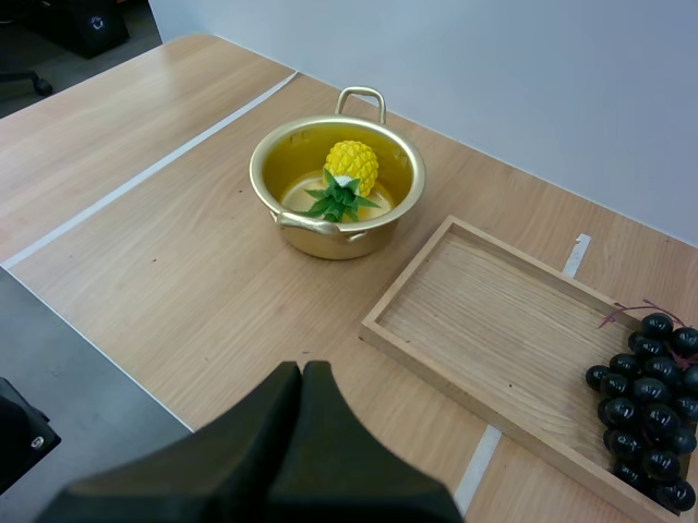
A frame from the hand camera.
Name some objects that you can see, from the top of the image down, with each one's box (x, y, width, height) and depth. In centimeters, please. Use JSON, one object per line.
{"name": "gold metal pot", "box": [250, 87, 175, 172], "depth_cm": 45.6}
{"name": "yellow toy pineapple", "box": [302, 141, 78, 81], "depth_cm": 42.6}
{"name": "wooden tray", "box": [362, 217, 333, 306], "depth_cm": 37.2}
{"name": "black grape bunch", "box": [586, 300, 112, 214], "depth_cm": 28.6}

